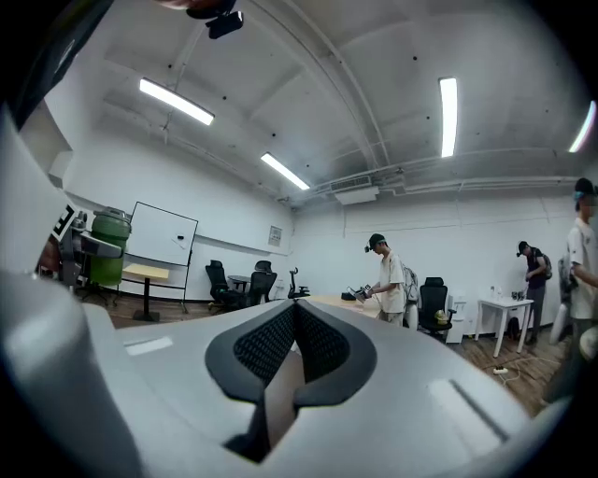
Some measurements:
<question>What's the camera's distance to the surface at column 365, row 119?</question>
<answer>about 184.5 cm</answer>
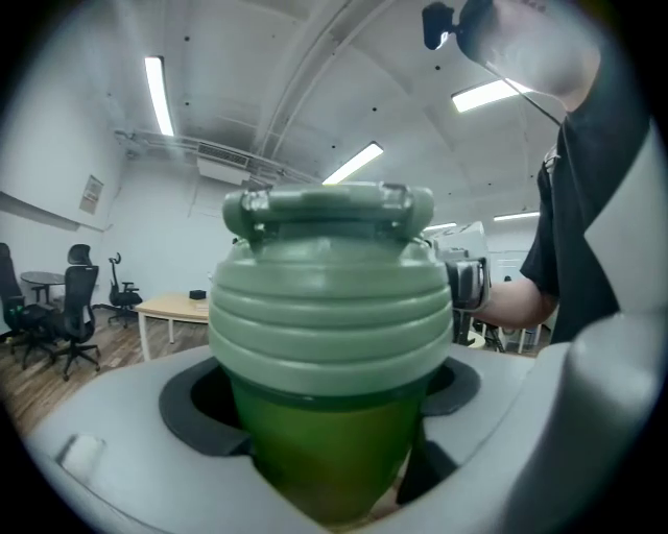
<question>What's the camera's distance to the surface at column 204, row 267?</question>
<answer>about 257.4 cm</answer>
